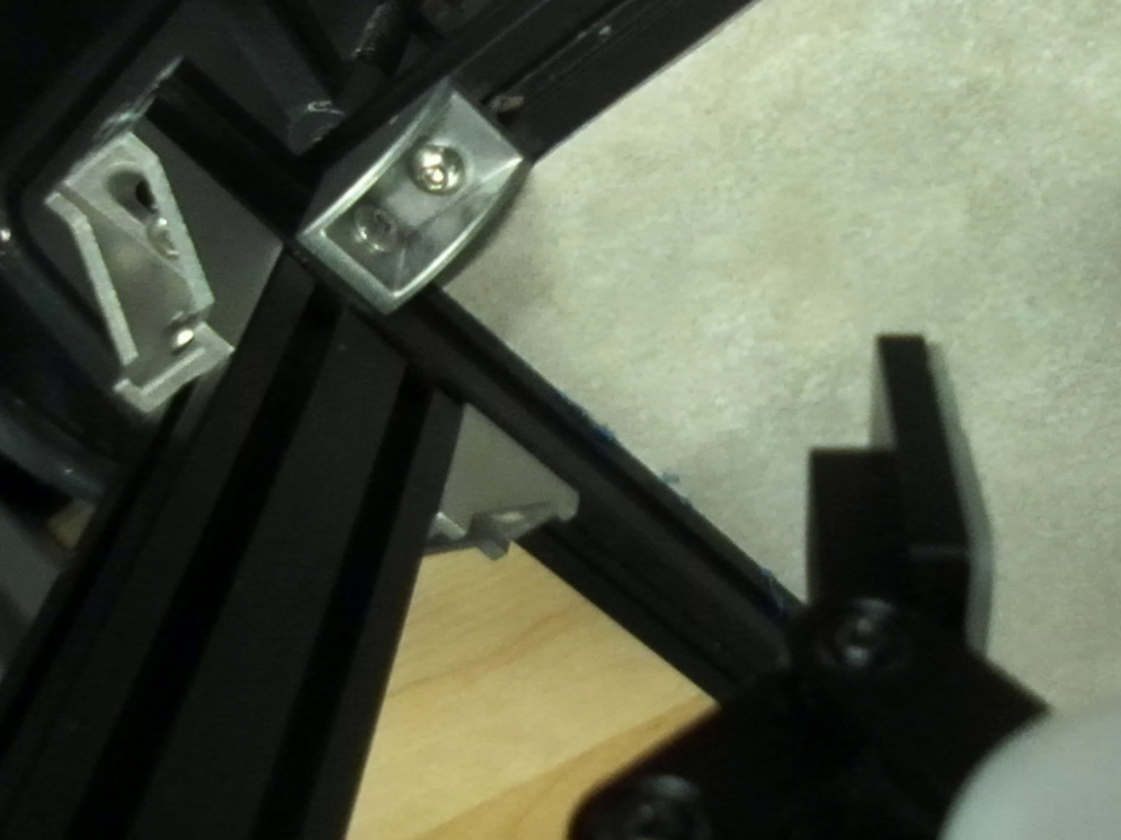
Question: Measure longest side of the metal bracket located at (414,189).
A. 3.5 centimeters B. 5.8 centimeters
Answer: A. 3.5 centimeters

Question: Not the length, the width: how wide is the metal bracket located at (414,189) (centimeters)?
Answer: 2.3 centimeters.

